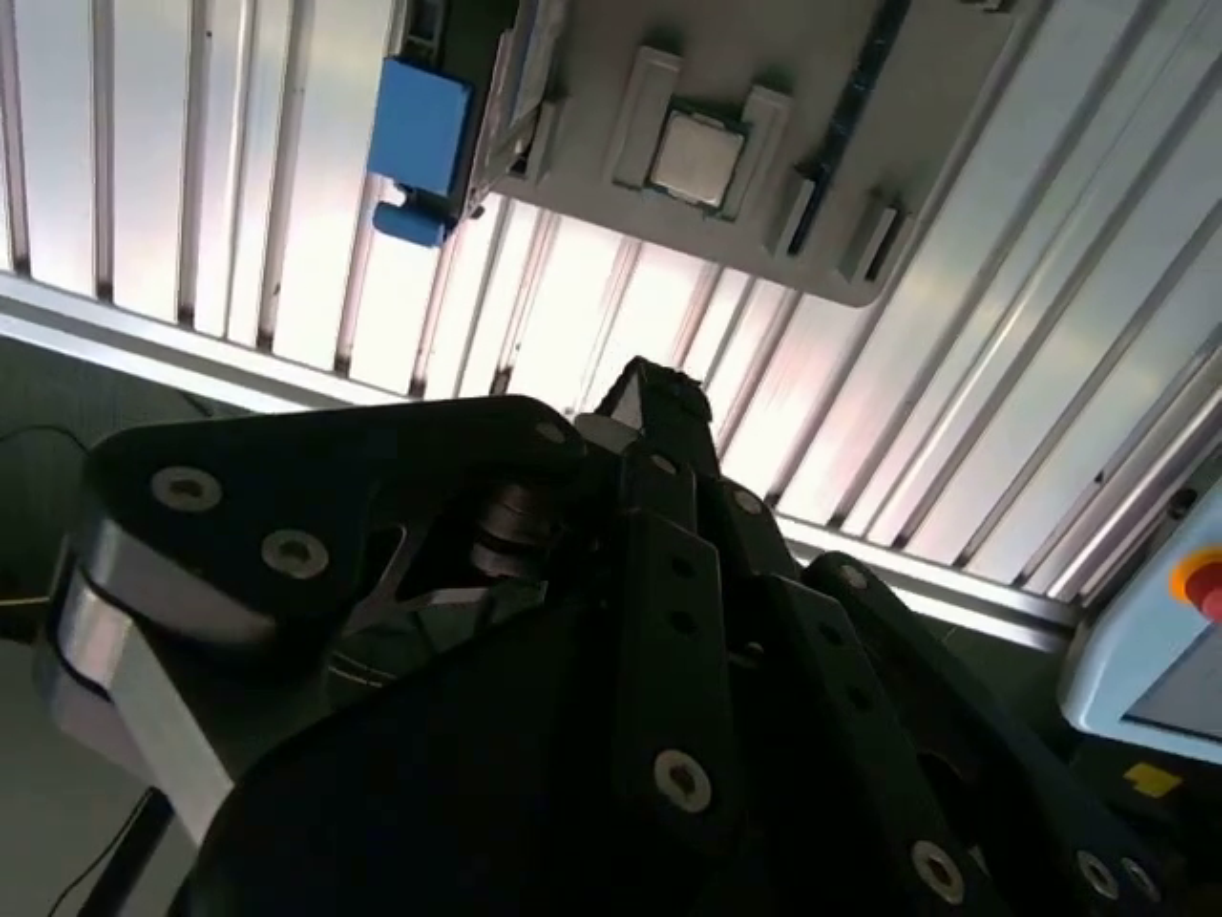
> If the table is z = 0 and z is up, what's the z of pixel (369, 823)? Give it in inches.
12.5
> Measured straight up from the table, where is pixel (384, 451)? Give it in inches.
10.7
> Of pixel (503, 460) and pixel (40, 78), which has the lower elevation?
pixel (40, 78)
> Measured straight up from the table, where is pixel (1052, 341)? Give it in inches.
0.0
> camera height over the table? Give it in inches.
13.8
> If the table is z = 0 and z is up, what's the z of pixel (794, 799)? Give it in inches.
11.9
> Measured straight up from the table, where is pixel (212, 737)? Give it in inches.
12.2
